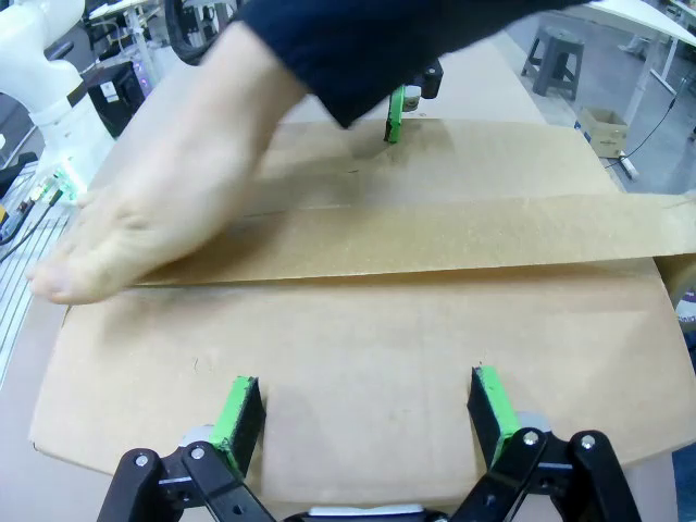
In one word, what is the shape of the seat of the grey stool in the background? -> Square.
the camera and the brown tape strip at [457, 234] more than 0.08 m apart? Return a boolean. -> true
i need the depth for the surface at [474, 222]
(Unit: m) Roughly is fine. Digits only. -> 0.19
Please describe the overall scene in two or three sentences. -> A person's hand, extending from a dark sleeve, reaches over a brown cardboard surface with a strip of brown tape across it. Black gripper jaws with green pads are visible at the bottom edge of the picture. The background contains part of a white robot arm, a grey stool and a small cardboard box on the floor.
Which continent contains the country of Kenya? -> Kenya is located in Africa.
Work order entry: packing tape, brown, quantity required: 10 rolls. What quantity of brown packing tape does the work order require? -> 10 rolls.
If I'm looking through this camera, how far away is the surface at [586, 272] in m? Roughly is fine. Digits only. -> 0.18
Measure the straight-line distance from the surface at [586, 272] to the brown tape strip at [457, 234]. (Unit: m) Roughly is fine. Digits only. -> 0.07
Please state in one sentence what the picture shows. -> The picture shows a person's hand above a taped brown cardboard surface, with black and green gripper jaws in the foreground.
